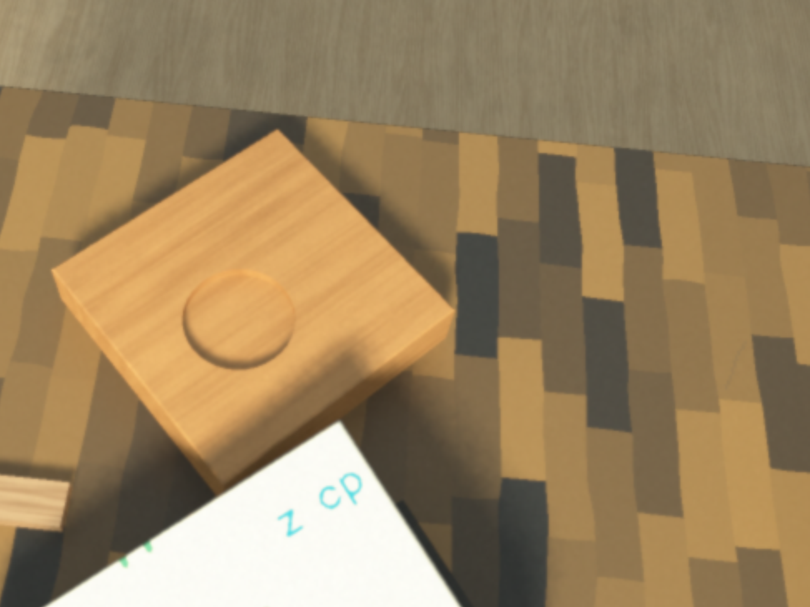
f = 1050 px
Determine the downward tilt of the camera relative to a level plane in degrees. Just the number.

61

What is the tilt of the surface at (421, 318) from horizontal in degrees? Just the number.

1

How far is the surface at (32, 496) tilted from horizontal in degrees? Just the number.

0

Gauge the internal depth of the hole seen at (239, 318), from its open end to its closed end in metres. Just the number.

0.003

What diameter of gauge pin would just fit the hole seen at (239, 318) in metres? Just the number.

0.027

